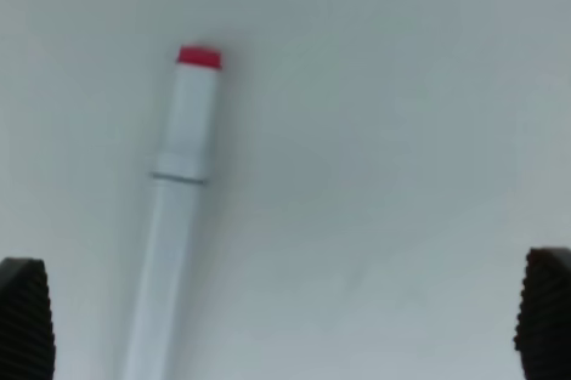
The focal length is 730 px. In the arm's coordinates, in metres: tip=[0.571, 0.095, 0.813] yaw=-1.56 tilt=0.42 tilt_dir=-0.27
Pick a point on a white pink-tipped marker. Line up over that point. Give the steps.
White pink-tipped marker: at (182, 188)
Going straight down, the gripper lands at: (241, 201)
Gap right in the image ≈ -0.016 m
Gap up in the image ≈ 0.006 m
Image right, in the arm's axes = (cos(yaw), sin(yaw)) = (cos(-1.56), sin(-1.56)) = (0.011, -1.000)
Image up, in the arm's axes = (-sin(yaw), cos(yaw)) = (1.000, 0.011)
Move = gap right · image right + gap up · image up = -0.016 · (0.011, -1.000) + 0.006 · (1.000, 0.011) = (0.006, 0.016) m
Target = tip + move = (0.571, 0.095) + (0.006, 0.016) = (0.577, 0.111) m
Distance to move = √(0.006² + 0.016²) = 0.017 m
Lined up before moving (within 0.02 m)? 0.017 < 0.02, so yes
